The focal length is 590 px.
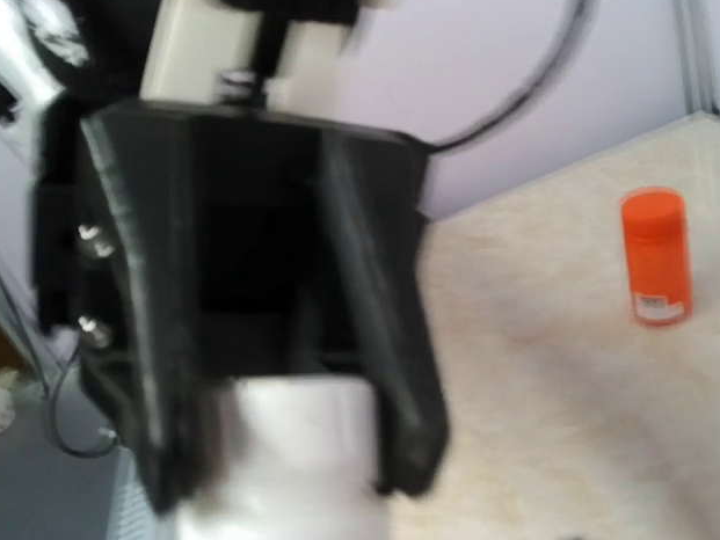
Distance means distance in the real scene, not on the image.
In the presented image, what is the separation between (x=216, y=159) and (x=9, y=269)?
2.478 feet

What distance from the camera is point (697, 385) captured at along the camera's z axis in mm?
402

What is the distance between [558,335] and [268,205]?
43.1 cm

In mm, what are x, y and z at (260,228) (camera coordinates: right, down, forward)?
(-22, -9, 131)

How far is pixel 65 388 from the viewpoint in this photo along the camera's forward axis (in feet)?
2.450

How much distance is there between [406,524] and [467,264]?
33.0cm

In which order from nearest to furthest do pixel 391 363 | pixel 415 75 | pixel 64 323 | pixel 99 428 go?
pixel 391 363 < pixel 64 323 < pixel 99 428 < pixel 415 75

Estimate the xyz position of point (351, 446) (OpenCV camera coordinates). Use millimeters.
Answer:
(-1, 24, 79)

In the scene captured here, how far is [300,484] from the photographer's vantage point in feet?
0.246

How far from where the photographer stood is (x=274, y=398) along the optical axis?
0.075m

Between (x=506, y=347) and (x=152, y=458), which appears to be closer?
(x=152, y=458)

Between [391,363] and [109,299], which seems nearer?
[391,363]

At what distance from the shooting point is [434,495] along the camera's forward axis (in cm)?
41.2

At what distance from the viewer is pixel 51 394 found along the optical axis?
74.0 centimetres

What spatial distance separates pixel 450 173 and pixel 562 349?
370 mm

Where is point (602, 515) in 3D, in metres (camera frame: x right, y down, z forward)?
(0.156, 0.158, 0.349)

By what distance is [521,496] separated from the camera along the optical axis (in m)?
0.384

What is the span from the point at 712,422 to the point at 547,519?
0.136 meters

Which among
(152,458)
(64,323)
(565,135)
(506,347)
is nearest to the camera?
(152,458)

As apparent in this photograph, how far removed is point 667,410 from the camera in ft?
1.299

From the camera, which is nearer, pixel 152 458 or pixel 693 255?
pixel 152 458

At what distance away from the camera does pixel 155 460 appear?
0.065 m

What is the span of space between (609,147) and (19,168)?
0.815 metres
